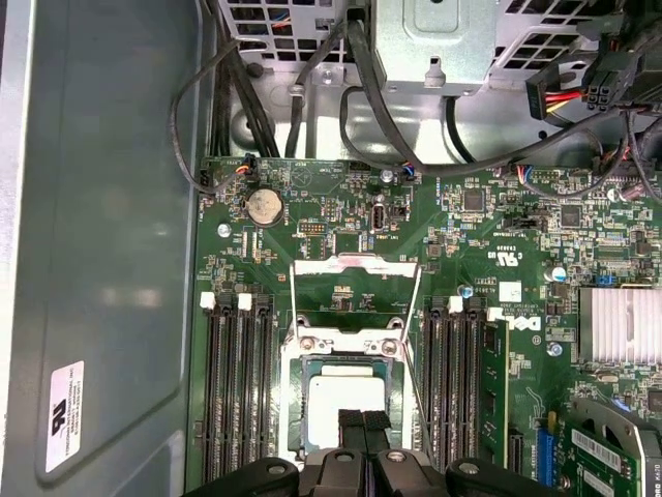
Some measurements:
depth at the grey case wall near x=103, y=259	15cm.
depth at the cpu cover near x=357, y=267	24cm.
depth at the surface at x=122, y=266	16cm.
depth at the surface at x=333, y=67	26cm.
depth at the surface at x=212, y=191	23cm.
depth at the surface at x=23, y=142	10cm.
